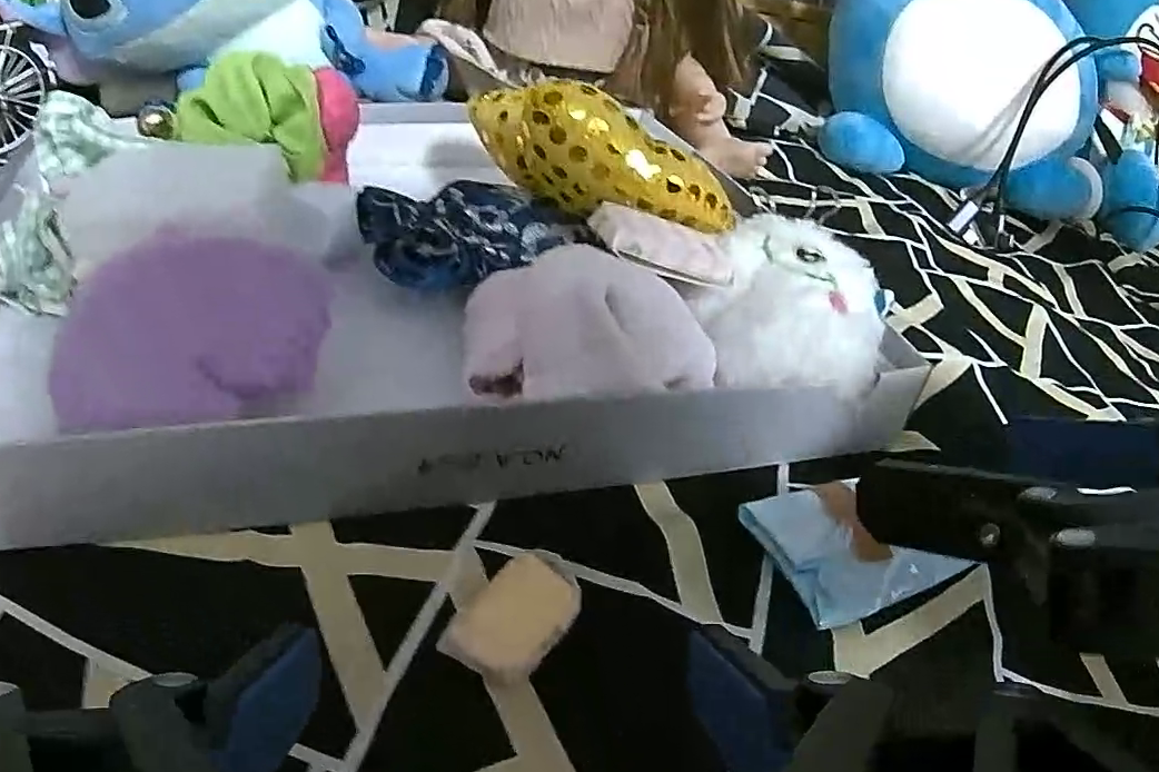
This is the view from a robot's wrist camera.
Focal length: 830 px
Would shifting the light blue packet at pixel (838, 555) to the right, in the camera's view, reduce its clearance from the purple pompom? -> no
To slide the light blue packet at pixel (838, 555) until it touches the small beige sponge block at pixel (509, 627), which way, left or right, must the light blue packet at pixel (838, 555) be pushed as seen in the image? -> left
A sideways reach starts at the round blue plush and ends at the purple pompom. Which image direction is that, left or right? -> left
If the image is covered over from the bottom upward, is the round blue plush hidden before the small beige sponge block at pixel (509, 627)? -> no
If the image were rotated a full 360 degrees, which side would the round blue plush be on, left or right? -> right
